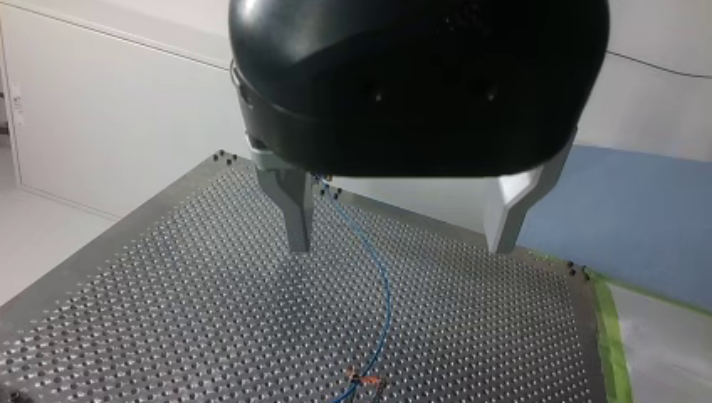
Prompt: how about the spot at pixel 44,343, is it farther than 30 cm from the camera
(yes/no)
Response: Yes

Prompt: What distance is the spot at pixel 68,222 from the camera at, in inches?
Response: About 73.2 in

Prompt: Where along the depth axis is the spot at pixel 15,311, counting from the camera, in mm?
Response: About 628 mm

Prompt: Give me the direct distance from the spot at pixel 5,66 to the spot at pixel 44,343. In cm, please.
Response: About 152.6 cm

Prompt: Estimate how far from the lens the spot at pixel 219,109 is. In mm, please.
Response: About 1573 mm

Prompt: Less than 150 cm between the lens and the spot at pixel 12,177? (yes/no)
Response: No

